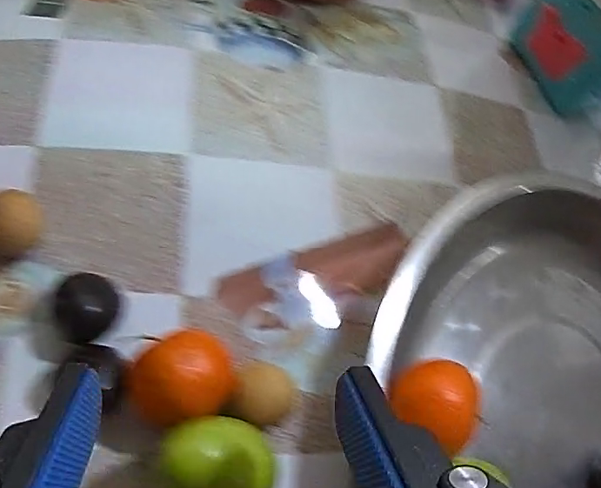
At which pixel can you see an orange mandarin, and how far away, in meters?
(182,374), 0.161 meters

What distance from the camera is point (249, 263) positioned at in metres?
0.216

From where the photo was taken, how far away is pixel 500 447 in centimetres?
21.8

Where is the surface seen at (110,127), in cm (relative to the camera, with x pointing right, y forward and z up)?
(-8.2, 21.9, 5.1)

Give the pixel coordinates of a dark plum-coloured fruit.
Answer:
(85,305)

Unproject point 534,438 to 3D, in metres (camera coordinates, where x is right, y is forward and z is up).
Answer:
(0.113, 0.224, -0.090)

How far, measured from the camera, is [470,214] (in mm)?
217

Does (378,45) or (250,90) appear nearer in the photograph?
(250,90)

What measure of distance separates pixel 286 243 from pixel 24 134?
124 millimetres

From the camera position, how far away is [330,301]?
0.220m

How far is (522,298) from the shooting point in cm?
24.7

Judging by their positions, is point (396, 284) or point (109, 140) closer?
point (396, 284)

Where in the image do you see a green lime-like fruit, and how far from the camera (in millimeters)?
(217, 468), 140 millimeters

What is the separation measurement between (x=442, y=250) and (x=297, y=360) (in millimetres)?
72

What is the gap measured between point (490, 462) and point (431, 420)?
0.062 meters

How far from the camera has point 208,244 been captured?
0.701 feet

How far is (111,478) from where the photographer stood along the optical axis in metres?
0.171

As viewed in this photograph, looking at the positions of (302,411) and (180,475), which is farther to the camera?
(302,411)

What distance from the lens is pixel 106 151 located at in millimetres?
215

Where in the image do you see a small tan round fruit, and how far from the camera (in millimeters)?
(262, 392), 177 millimeters

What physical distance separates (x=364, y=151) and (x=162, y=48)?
111mm
